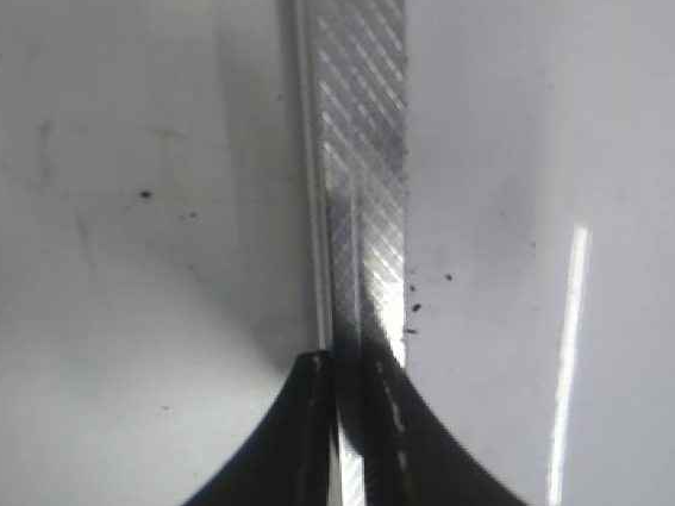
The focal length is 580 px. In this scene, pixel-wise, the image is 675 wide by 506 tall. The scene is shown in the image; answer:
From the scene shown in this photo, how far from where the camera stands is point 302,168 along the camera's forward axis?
105 millimetres

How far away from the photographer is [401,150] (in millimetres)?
104

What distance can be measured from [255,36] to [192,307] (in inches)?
1.99

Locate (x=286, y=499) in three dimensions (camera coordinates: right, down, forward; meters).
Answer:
(-0.006, 0.029, 0.071)

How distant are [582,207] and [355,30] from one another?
5.8 cm

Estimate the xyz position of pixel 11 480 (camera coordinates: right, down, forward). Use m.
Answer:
(-0.064, 0.044, 0.115)

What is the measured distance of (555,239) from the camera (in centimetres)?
11.9

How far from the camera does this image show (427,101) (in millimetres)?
103

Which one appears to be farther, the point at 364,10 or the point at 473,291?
the point at 473,291

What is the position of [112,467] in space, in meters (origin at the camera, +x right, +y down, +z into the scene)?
(-0.046, 0.043, 0.119)

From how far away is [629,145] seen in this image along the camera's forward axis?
0.382ft

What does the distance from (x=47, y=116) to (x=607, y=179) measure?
10.3 cm

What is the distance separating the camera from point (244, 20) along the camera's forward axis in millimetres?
95

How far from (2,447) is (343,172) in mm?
83

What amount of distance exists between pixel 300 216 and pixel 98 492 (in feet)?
0.233

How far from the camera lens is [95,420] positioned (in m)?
0.115

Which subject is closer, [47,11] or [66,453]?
[47,11]

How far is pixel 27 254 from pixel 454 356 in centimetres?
8.4

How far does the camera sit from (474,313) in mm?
121

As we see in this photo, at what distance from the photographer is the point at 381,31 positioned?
0.096m
